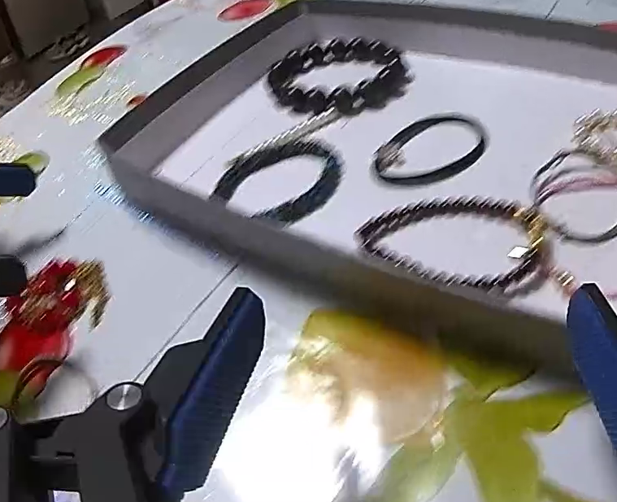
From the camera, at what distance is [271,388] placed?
174mm

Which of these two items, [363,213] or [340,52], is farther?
[340,52]

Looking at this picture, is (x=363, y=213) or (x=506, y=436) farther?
(x=363, y=213)

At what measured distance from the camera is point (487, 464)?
13.7 centimetres

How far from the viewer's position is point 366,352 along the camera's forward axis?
17.5cm

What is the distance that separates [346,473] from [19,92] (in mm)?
2964

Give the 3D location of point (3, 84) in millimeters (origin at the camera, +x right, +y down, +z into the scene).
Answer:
(-1952, -904, 2573)

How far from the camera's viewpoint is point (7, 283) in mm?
177

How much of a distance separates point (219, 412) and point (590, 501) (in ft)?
0.363

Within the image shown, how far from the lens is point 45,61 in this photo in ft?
8.869

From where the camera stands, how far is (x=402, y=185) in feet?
0.736

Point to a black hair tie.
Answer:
[430,149]

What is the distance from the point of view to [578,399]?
14.1cm

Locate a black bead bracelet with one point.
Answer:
(338, 78)

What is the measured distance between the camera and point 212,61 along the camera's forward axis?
29.5 centimetres

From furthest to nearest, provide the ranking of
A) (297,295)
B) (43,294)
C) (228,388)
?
(43,294), (297,295), (228,388)

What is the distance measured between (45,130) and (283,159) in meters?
0.232

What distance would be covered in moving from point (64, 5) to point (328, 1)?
11.306ft

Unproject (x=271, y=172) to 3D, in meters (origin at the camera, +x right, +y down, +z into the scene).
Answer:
(-0.019, -0.039, 0.252)
